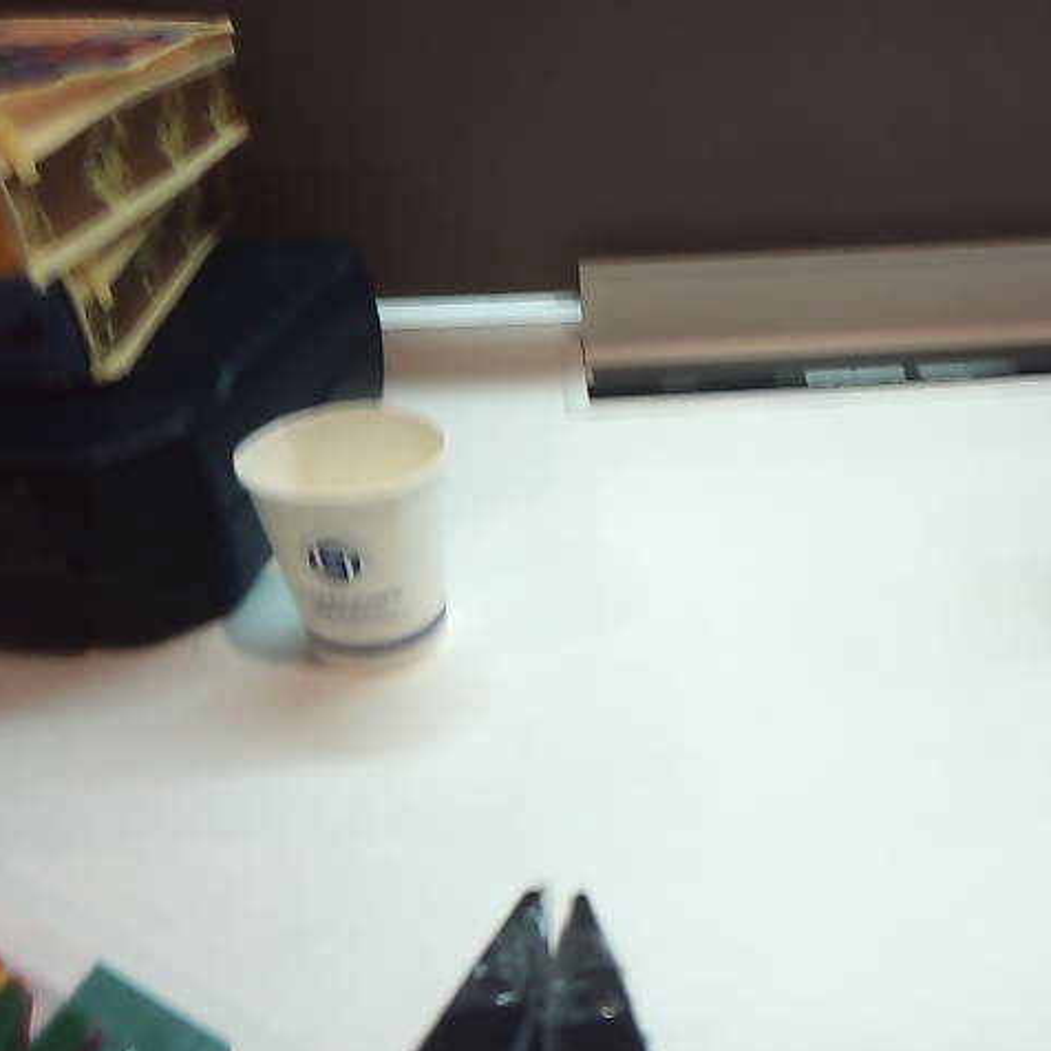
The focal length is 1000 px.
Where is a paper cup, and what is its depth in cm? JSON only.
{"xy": [334, 517], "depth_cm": 33.6}
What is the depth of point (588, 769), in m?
0.342
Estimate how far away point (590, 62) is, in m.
0.601
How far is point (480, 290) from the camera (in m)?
0.675
